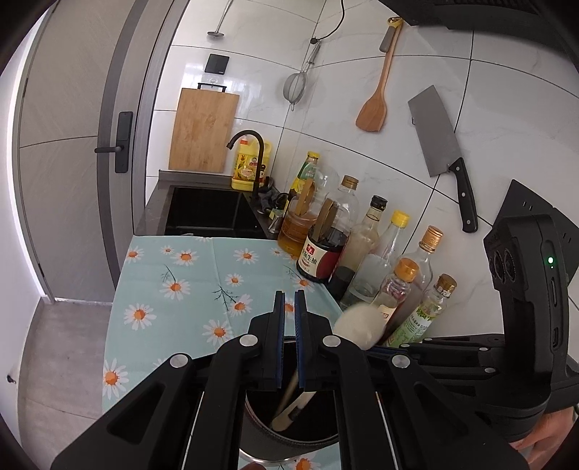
Q: When you look at this picture and think about how far things are from the camera, which would you say is nearer, the point at (145, 86) or the point at (153, 405)?
A: The point at (153, 405).
Q: Which one is closer to the lens, the point at (244, 67) or the point at (297, 279), in this image?
A: The point at (297, 279).
Q: The point at (240, 124) is how far from the camera?
A: 34.0 inches.
Q: Depth estimate for the point at (144, 197), please.
A: 34.3 inches.
Q: Quick one: depth of the point at (213, 172)?
A: 36.3 inches.
Q: Distance of the point at (145, 86) relative to the point at (144, 197)?
A: 20.4 inches.
